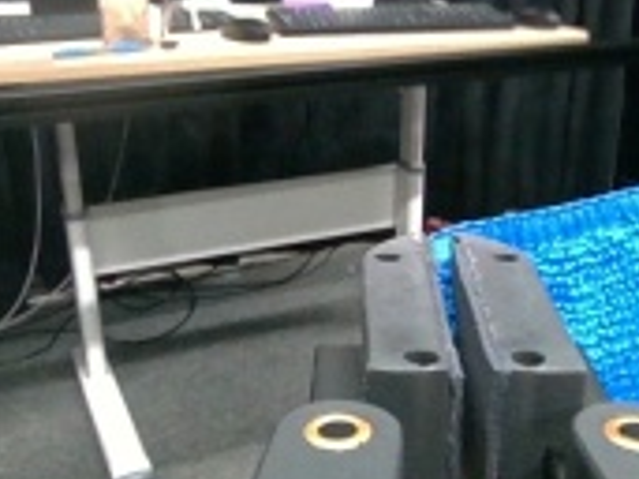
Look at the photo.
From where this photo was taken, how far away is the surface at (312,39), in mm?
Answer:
Roughly 1317 millimetres.
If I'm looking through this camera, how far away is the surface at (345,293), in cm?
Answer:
Roughly 209.3 centimetres from the viewpoint.
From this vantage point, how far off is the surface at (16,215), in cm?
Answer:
Approximately 188.7 centimetres.
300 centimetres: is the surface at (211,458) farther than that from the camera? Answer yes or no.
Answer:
No.
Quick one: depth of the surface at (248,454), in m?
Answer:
It's about 1.518 metres away.
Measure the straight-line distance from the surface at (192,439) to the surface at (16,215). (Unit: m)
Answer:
roughly 0.707 metres
